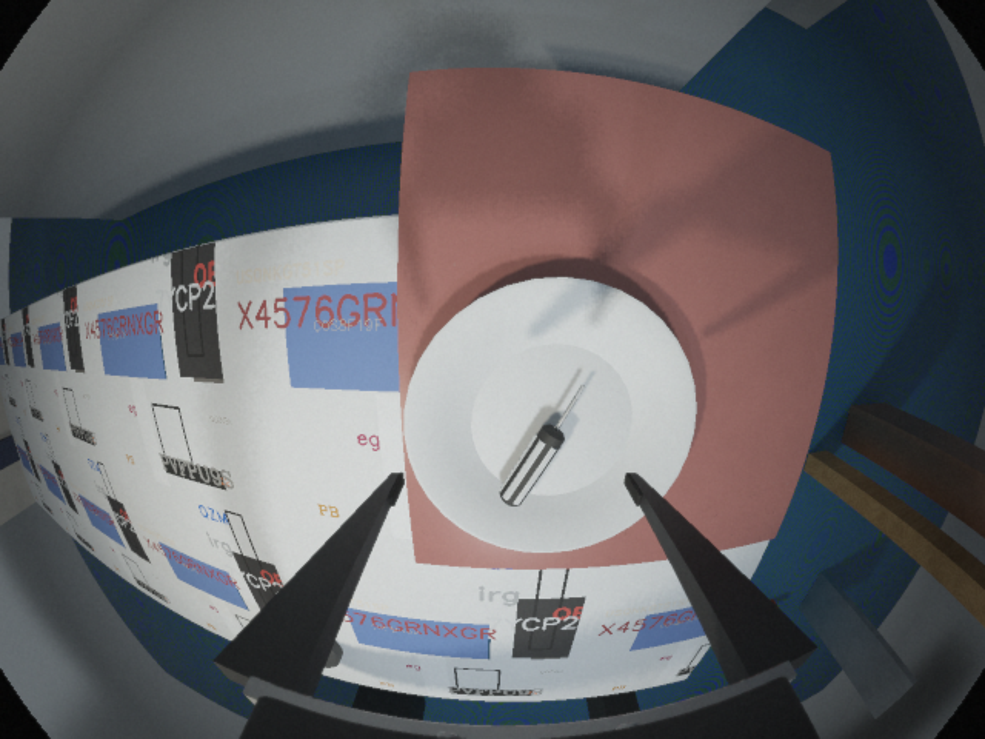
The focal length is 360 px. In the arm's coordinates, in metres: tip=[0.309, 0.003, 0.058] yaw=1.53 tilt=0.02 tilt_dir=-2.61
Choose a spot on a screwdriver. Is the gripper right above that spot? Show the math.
Screwdriver: at (534, 461)
Going straight down, the gripper lands at: (511, 407)
Offset right in the picture ~ 0.017 m
Offset up in the picture ~ -0.032 m
Picture right, in the arm's axes = (cos(yaw), sin(yaw)) = (cos(1.53), sin(1.53)) = (0.041, 0.999)
Picture up, in the arm's axes = (-sin(yaw), cos(yaw)) = (-0.999, 0.041)
Move = offset right * picture right + offset up * picture up = 0.017 * (0.041, 0.999) + (-0.032) * (-0.999, 0.041) = (0.033, 0.016) m
Target = tip + move = (0.309, 0.003) + (0.033, 0.016) = (0.342, 0.019) m
Distance to move = sqrt(0.033**2 + 0.016**2) = 0.037 m
Lined up (within 0.02 m)? 0.037 >= 0.02, so no
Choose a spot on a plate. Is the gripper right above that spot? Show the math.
Plate: at (527, 387)
Going straight down, the gripper lands at: (511, 407)
Offset right in the picture ~ 0.011 m
Offset up in the picture ~ 0.015 m
Picture right, in the arm's axes = (cos(yaw), sin(yaw)) = (cos(1.53), sin(1.53)) = (0.041, 0.999)
Picture up, in the arm's axes = (-sin(yaw), cos(yaw)) = (-0.999, 0.041)
Move = offset right * picture right + offset up * picture up = 0.011 * (0.041, 0.999) + 0.015 * (-0.999, 0.041) = (-0.015, 0.012) m
Target = tip + move = (0.309, 0.003) + (-0.015, 0.012) = (0.294, 0.015) m
Distance to move = sqrt((-0.015)**2 + 0.012**2) = 0.019 m
Lined up (within 0.02 m)? 0.019 < 0.02, so yes
